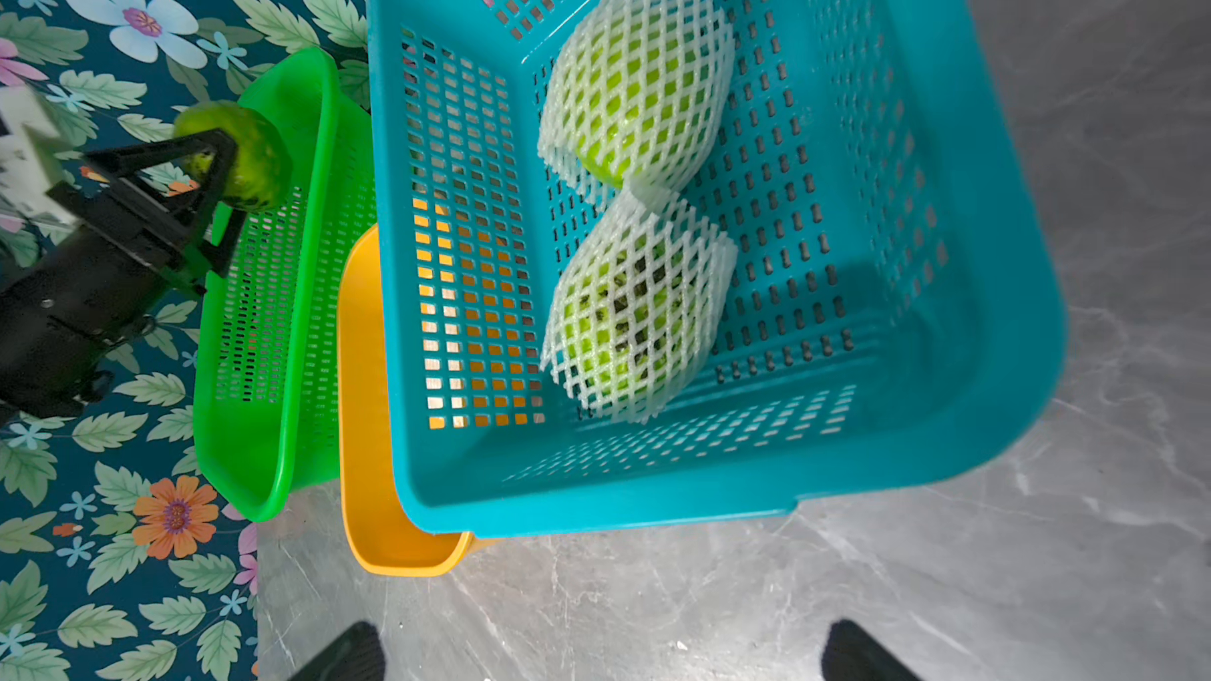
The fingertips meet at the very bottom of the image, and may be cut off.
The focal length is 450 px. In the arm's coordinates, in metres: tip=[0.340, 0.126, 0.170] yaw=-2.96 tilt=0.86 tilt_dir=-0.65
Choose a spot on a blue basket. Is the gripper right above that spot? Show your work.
Blue basket: pixel (847, 271)
Spot straight below the gripper: (794, 537)
Offset right in the image ≈ 0.031 m
Offset up in the image ≈ 0.117 m
Image right, in the arm's axes = (cos(yaw), sin(yaw)) = (cos(-2.96), sin(-2.96)) = (-0.984, -0.181)
Image up, in the arm's axes = (-sin(yaw), cos(yaw)) = (0.181, -0.984)
Move = offset right × image right + offset up × image up = 0.031 × (-0.984, -0.181) + 0.117 × (0.181, -0.984) = (-0.009, -0.121) m
New position = tip + move = (0.340, 0.126) + (-0.009, -0.121) = (0.331, 0.005) m
Distance to move = √((-0.009)² + (-0.121)²) = 0.121 m
Lined up (within 0.02 m)? 0.121 ≥ 0.02, so no
